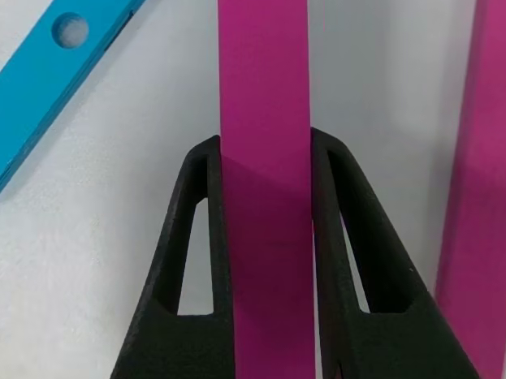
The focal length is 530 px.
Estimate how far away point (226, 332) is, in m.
0.083
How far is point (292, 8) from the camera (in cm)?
11.8
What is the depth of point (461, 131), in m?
0.143
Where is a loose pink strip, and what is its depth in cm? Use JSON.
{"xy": [265, 37], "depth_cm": 11.9}
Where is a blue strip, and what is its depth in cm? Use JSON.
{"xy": [74, 37], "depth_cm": 14.9}
